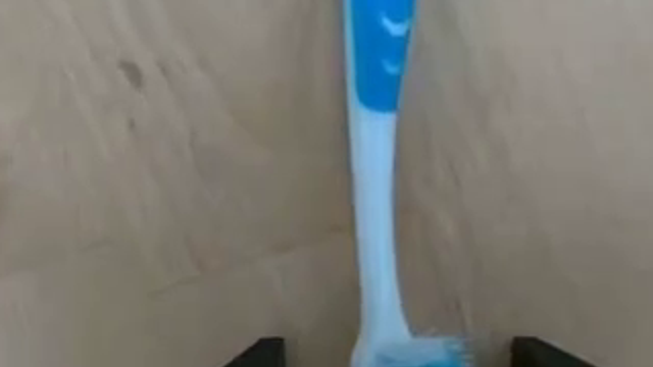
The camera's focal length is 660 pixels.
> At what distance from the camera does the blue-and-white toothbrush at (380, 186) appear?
Roughly 9.4 cm
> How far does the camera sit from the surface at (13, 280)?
Roughly 10.2 cm
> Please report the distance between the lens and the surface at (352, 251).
Roughly 10.0 cm
